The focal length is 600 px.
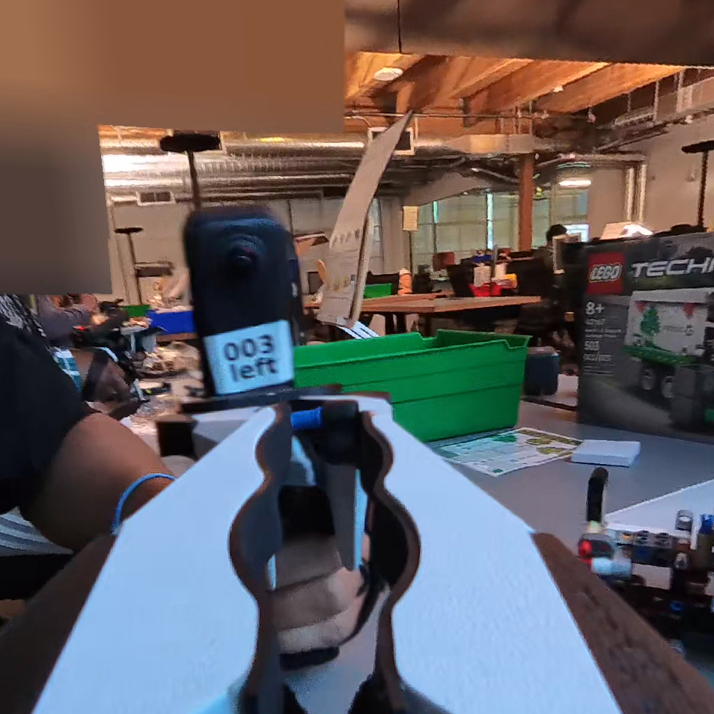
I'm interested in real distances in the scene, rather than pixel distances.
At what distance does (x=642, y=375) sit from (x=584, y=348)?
72 mm

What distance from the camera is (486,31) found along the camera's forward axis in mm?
4914

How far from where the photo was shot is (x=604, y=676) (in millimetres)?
67

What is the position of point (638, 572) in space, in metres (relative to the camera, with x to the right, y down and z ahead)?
(0.150, 0.118, 0.309)

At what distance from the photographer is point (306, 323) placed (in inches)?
65.04

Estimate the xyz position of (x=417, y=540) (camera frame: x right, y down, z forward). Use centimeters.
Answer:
(1.0, 3.0, 9.0)

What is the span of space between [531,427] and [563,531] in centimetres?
29.8

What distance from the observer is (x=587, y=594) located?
80 mm

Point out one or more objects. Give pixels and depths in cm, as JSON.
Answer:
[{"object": "blue pin", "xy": [304, 420], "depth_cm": 14.4}, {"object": "green bin", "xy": [423, 382], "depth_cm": 64.9}]

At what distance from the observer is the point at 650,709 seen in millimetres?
63

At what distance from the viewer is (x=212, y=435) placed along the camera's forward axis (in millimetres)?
181

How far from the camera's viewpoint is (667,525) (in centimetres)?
39.5

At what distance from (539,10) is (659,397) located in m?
5.151

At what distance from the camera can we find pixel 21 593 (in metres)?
1.028
